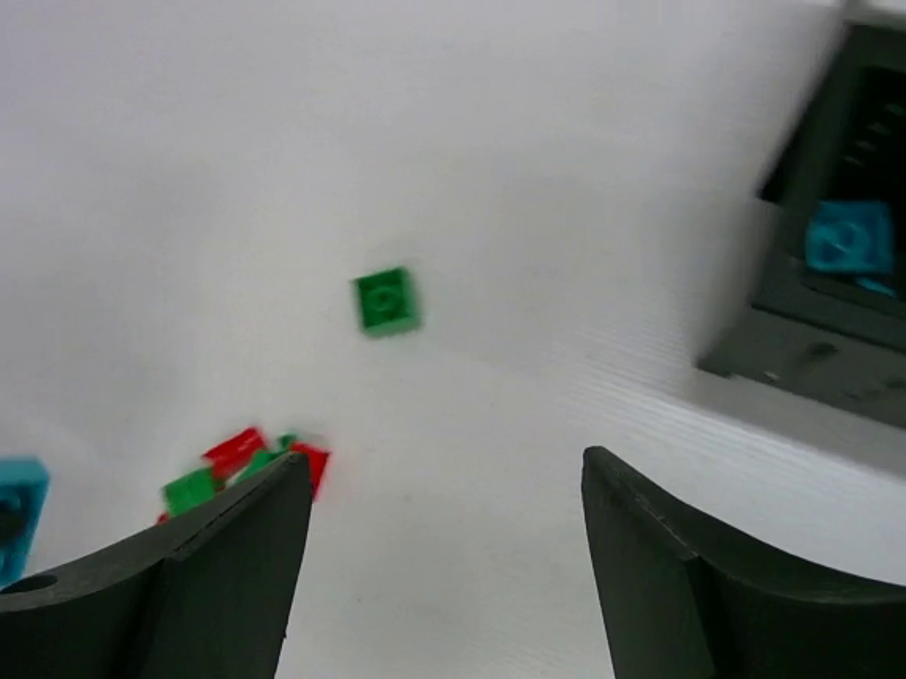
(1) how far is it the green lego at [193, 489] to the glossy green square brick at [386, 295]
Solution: I get 6.4 inches.
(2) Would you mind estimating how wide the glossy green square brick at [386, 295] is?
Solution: I'd put it at 1.3 inches.
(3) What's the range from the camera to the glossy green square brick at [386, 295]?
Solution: Maybe 13.9 inches.
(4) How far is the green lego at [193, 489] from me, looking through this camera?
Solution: I'd estimate 14.4 inches.
